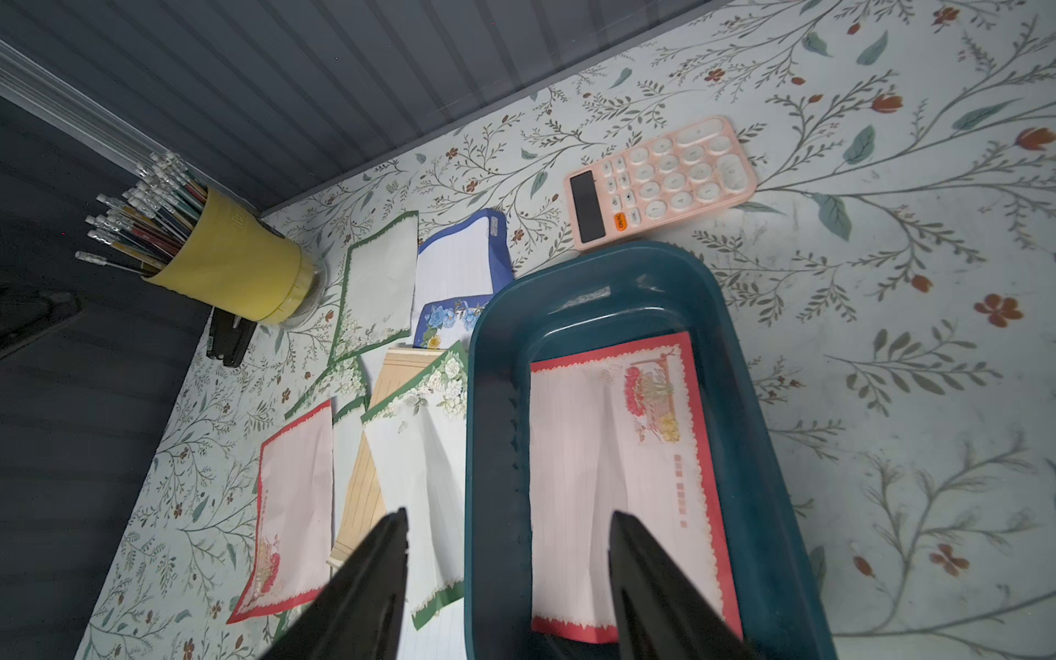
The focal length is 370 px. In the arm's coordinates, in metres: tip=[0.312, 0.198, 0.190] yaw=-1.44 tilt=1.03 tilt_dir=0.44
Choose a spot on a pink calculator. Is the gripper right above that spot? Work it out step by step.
Pink calculator: pixel (683, 175)
Spot straight below the gripper: (640, 536)
Gap right in the image ≈ 0.075 m
Gap up in the image ≈ 0.243 m
Image right, in the arm's axes = (cos(yaw), sin(yaw)) = (cos(-1.44), sin(-1.44)) = (0.130, -0.991)
Image up, in the arm's axes = (-sin(yaw), cos(yaw)) = (0.991, 0.130)
Move = gap right × image right + gap up × image up = 0.075 × (0.130, -0.991) + 0.243 × (0.991, 0.130) = (0.251, -0.043) m
Target = tip + move = (0.312, 0.198) + (0.251, -0.043) = (0.563, 0.155) m
Length of the move = √(0.251² + (-0.043)²) = 0.255 m
Lined up (within 0.02 m)? 0.255 ≥ 0.02, so no
